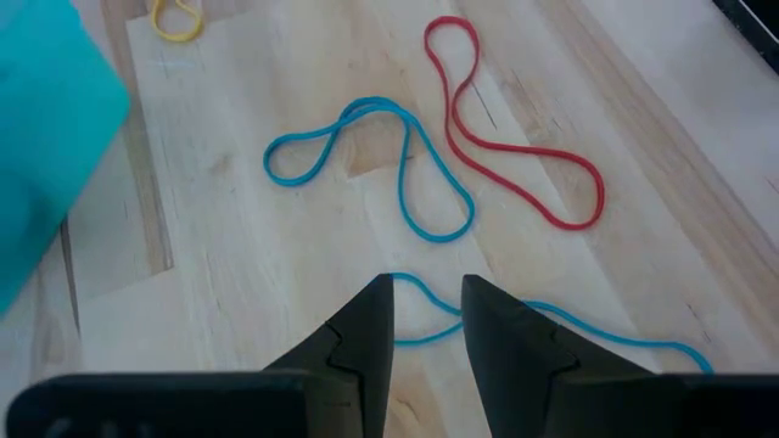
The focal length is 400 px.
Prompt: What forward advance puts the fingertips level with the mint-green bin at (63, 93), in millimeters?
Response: 75 mm in the pointing direction.

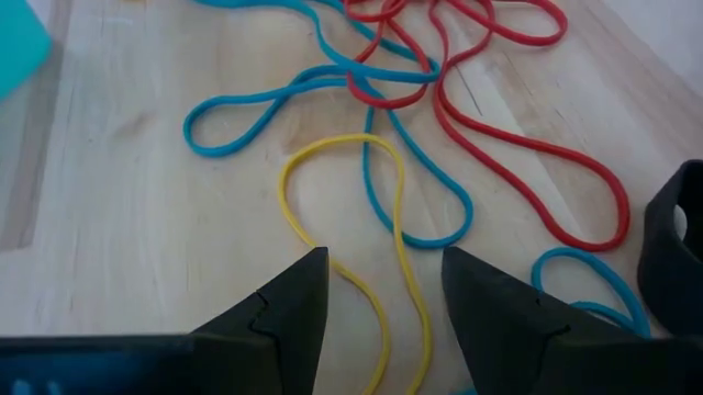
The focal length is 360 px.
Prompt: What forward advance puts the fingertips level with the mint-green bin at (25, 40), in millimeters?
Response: 64 mm in the pointing direction.

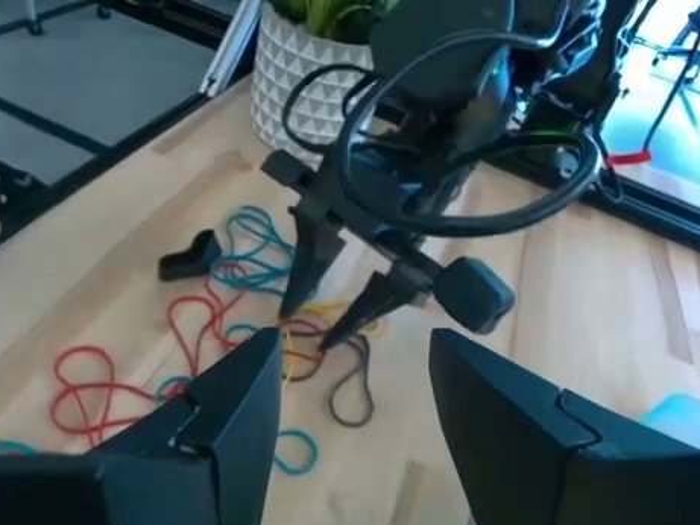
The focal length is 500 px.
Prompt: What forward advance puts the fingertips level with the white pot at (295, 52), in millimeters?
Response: 380 mm in the pointing direction.

